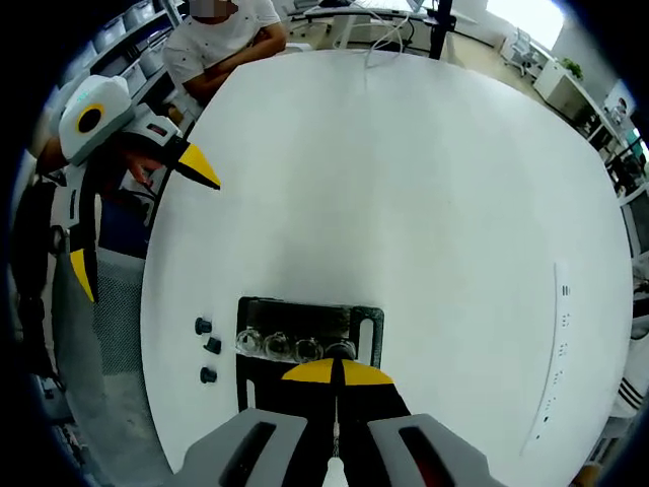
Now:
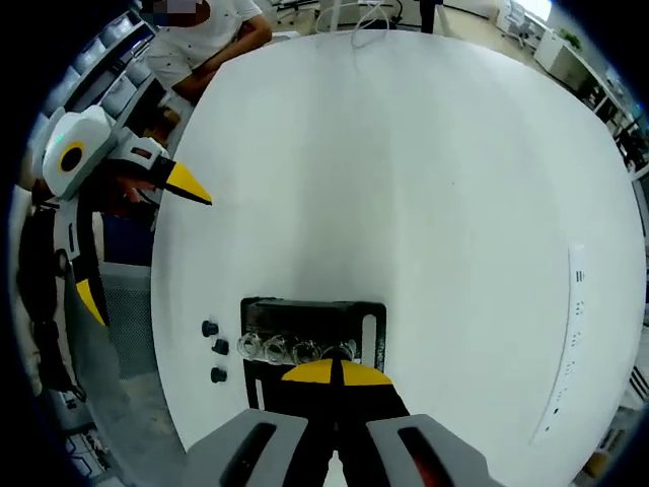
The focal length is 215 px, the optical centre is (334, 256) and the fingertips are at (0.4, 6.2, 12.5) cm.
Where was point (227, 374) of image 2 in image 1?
[216, 374]
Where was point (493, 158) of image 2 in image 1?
[482, 181]
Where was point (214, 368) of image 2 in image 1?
[204, 368]
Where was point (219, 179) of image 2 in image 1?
[225, 174]
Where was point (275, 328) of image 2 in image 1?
[276, 325]
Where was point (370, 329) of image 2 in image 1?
[367, 333]
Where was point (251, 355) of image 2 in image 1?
[250, 352]
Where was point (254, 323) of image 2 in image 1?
[254, 318]
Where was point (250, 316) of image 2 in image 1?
[251, 311]
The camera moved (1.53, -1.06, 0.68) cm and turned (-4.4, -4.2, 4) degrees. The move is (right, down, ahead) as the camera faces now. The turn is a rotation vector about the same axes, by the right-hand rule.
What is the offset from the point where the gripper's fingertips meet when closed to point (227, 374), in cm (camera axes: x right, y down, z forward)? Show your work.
Match in image 1: (216, 374)
Lens distortion: noticeable, but triangulation still works here
Without the rotation = (216, 374) rotated by (4.4, 4.2, -4) degrees = (247, 357)
Parallax in x = 247 - 227 = 20 px
Pixels from centre = 247 - 334 = -87 px
Depth = (focal length * move right - pixels from centre * move ahead) / parallax = (215 * 1.53 - (-87) * 0.68) / 20 = (328.95 - (-59.16)) / 20 = 388.11 / 20 = 19.4 cm
Right of the camera ~ -12.2 cm
Down from the camera ~ 13.2 cm
From the fingertips = (right, down, depth) - fingertips = (-12.2, 13.2, 19.4) - (0.4, 6.2, 12.5) = (-12.6, 7.0, 6.9) cm
Between the fingers? no
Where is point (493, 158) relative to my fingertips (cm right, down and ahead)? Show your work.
Match in image 1: (482, 181)
Lens distortion: too large to triangulate
Estimated depth ~ 17.4 cm
Right of the camera ~ 17.8 cm
Down from the camera ~ -11.0 cm
From the fingertips = (right, down, depth) - fingertips = (17.8, -11.0, 17.4) - (0.4, 6.2, 12.5) = (17.4, -17.2, 4.9) cm
Between the fingers? no
